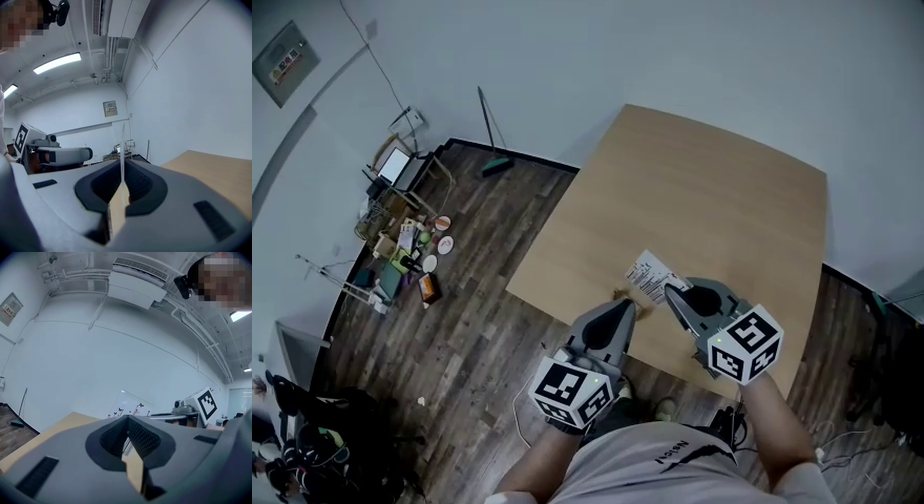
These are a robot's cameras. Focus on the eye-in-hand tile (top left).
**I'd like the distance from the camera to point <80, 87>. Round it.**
approx. 8 feet

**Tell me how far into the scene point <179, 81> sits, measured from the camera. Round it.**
approx. 2 feet

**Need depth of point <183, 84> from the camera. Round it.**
approx. 2 feet

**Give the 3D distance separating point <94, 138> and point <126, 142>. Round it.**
approx. 4 feet

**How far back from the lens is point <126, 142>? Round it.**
approx. 9 feet

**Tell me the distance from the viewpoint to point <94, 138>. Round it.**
approx. 8 feet

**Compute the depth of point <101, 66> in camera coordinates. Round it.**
approx. 6 feet

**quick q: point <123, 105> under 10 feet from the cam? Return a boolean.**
true

